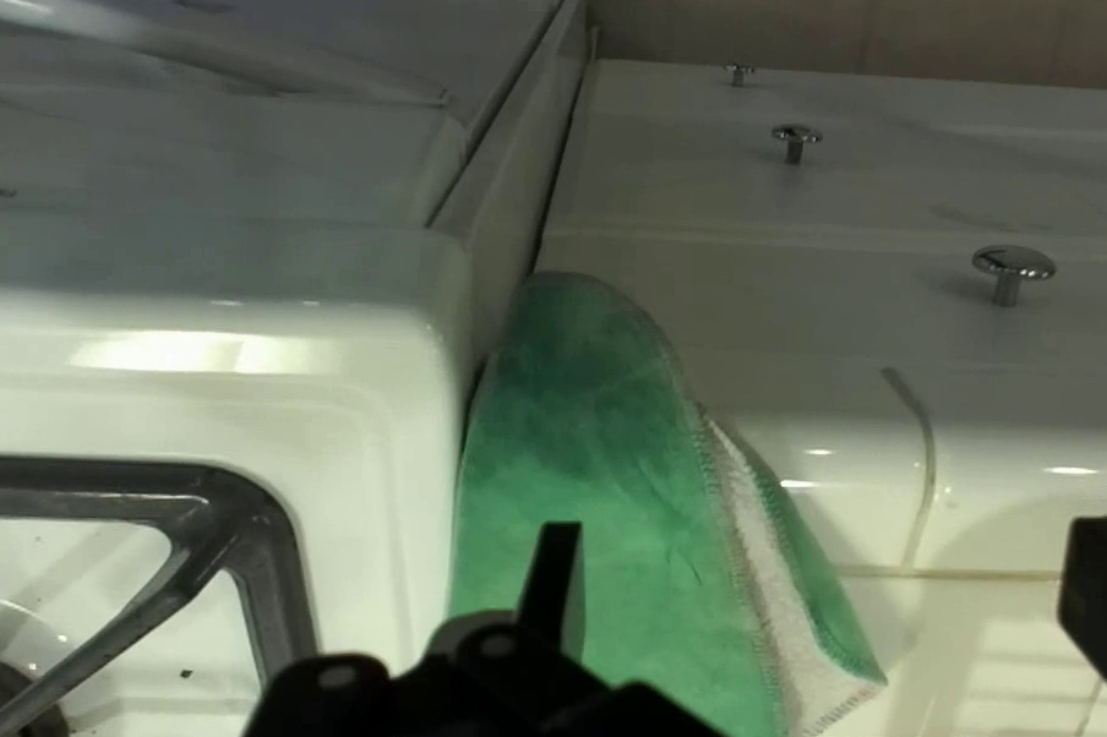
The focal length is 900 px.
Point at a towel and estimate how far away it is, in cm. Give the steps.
Position in the image: (723, 623)
Edges: (469, 421), (845, 597)
Apparent size = √((845 - 469)² + (597 - 421)²) = 415 px
Actual size ≈ 10.8 cm
Depth = focal length · actual size / apparent size = 900 · 10.8 / 415 = 23.4 cm
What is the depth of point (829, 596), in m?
0.234
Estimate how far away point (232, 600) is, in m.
0.282
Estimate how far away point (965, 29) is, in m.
1.005
